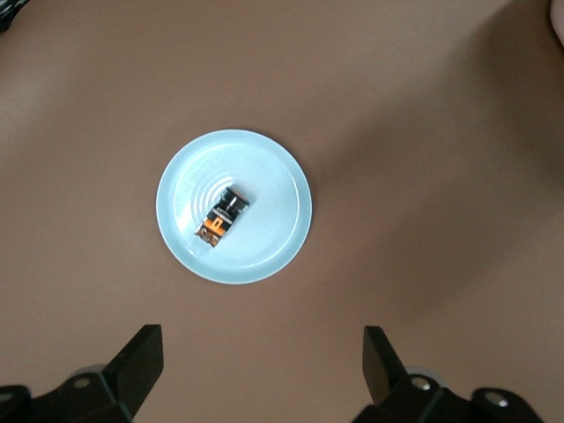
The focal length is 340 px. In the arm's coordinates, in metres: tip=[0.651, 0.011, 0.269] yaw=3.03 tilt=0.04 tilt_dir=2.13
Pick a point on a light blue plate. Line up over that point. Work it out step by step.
Light blue plate: pixel (267, 235)
Going straight down, the gripper lands at: (271, 239)
Gap right in the image ≈ -0.006 m
Gap up in the image ≈ 0.005 m
Image right, in the arm's axes = (cos(yaw), sin(yaw)) = (cos(3.03), sin(3.03)) = (-0.994, 0.111)
Image up, in the arm's axes = (-sin(yaw), cos(yaw)) = (-0.111, -0.994)
Move = gap right * image right + gap up * image up = -0.006 * (-0.994, 0.111) + 0.005 * (-0.111, -0.994) = (0.005, -0.006) m
Target = tip + move = (0.651, 0.011) + (0.005, -0.006) = (0.656, 0.005) m
Distance to move = sqrt(0.005^2 + (-0.006)^2) = 0.008 m
Lined up to begin with (within 0.02 m)? 0.008 < 0.02, so yes
